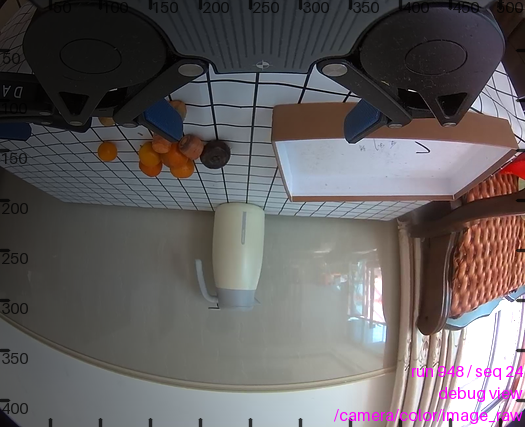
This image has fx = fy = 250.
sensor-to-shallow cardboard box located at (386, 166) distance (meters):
0.357
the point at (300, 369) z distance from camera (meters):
0.597
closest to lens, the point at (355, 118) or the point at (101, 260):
point at (355, 118)
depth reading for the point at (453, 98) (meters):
0.066
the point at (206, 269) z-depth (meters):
0.643
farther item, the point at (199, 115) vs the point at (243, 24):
point at (199, 115)
